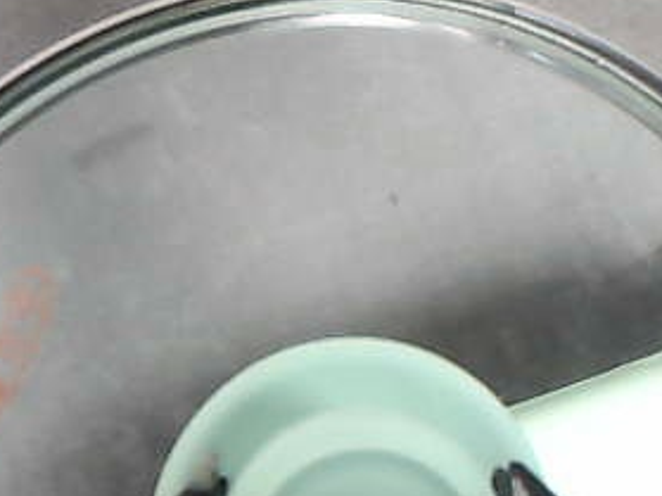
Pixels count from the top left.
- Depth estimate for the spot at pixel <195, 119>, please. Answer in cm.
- Around 39.0cm.
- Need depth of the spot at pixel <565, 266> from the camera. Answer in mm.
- 395mm or so.
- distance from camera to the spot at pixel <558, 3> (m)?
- Approximately 0.416m.
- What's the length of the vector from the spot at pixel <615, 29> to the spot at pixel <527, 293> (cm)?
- It comes to 11.1cm.
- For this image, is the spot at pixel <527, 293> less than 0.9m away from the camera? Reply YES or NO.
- YES
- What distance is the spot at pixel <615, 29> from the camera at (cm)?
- Depth: 41.5cm.
